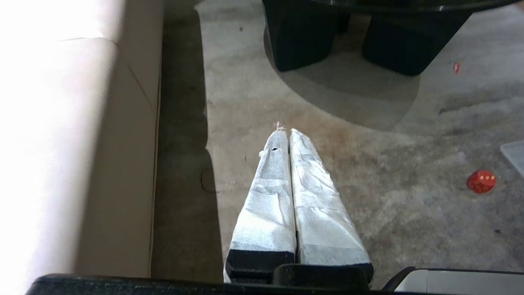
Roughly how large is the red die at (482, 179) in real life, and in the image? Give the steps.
Actual size ≈ 6.7 cm
Opposite edges: (472, 190), (490, 172)
Apparent size = √((490 - 472)² + (190 - 172)²) = 25 px
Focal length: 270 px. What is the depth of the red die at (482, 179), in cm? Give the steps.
Depth = focal length · actual size / apparent size = 270 · 6.7 / 25 = 72.4 cm
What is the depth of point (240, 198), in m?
0.772
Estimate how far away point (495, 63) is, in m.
1.047
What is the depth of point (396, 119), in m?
0.907
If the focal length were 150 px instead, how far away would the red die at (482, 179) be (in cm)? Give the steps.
Depth = focal length · actual size / apparent size = 150 · 6.7 / 25 = 40.2 cm
